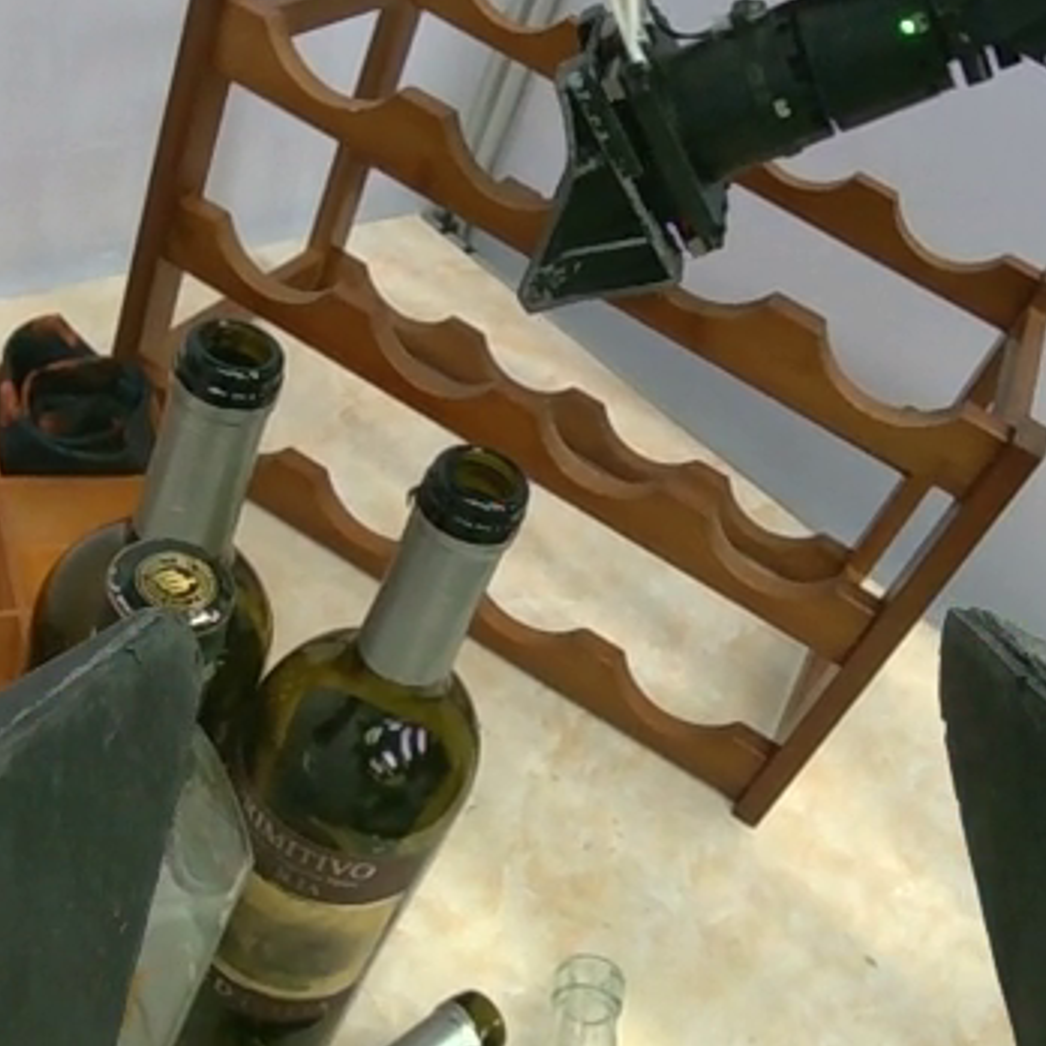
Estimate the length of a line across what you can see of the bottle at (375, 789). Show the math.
Physical size: about 6.6 cm
Endpoints: (255, 722), (447, 830)
Size in the image = sqrt((447 - 255)^2 + (830 - 722)^2) = 220 px
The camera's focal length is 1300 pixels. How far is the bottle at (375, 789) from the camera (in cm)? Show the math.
Depth = focal length * physical size / size in the image = 1300 * 6.6 / 220 = 39.0 cm
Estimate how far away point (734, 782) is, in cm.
69.3
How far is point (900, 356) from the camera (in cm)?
94.3
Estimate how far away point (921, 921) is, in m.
0.684
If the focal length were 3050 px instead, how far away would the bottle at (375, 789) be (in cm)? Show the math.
Depth = focal length * physical size / size in the image = 3050 * 6.6 / 220 = 91.5 cm
